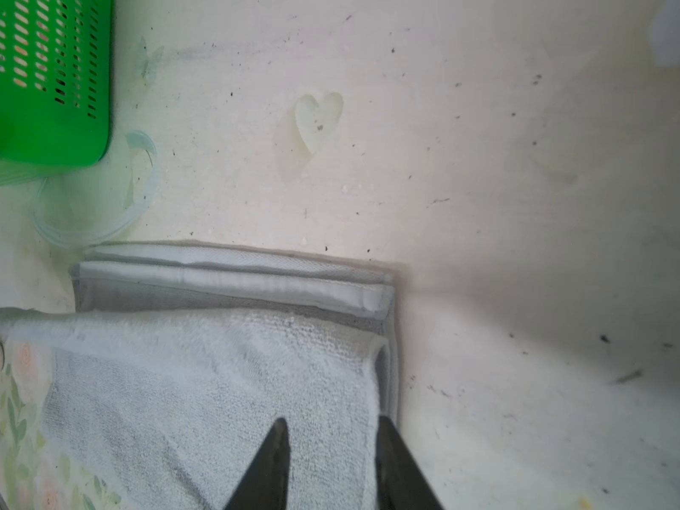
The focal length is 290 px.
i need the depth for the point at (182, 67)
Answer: Depth: 23.3 centimeters.
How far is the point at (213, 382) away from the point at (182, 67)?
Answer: Approximately 22.9 centimeters.
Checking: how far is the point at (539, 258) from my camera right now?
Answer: The camera is 12.2 centimeters from the point at (539, 258).
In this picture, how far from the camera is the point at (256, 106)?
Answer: Around 19.5 centimeters.
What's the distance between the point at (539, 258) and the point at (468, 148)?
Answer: Looks like 5.5 centimeters.
